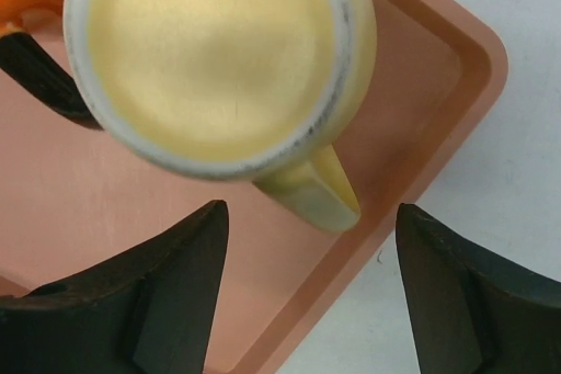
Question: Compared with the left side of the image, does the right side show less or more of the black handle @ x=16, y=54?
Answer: Less.

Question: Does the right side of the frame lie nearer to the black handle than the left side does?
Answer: No.

